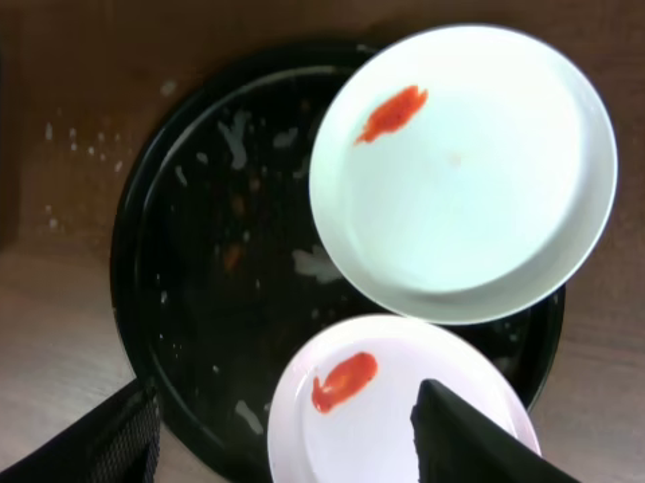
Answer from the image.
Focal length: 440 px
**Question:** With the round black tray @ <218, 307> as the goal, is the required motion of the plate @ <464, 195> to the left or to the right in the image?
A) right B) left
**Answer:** B) left

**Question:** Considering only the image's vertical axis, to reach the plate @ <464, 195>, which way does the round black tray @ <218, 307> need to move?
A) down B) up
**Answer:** B) up

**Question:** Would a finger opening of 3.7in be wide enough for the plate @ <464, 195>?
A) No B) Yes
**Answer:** A) No

